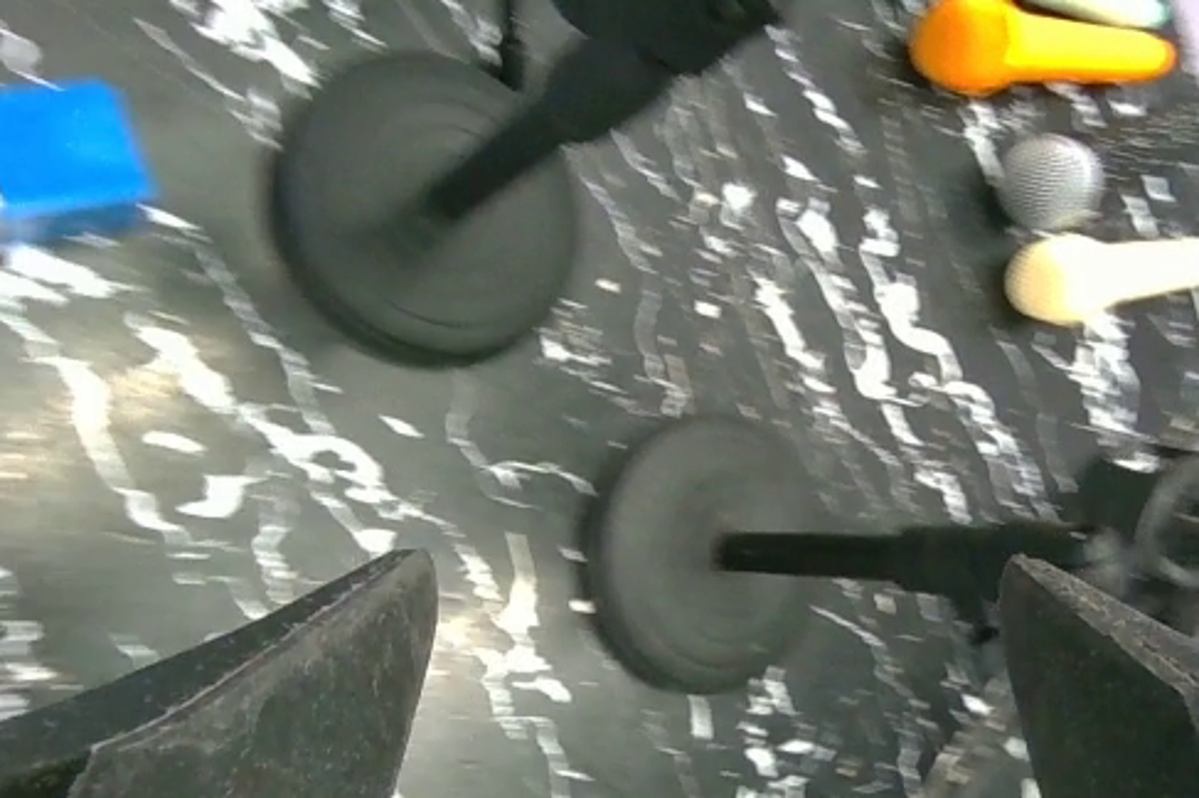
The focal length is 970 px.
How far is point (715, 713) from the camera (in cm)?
40.2
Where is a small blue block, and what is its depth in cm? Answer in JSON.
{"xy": [60, 146], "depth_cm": 24.9}
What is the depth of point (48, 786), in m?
0.064
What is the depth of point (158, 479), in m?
0.285
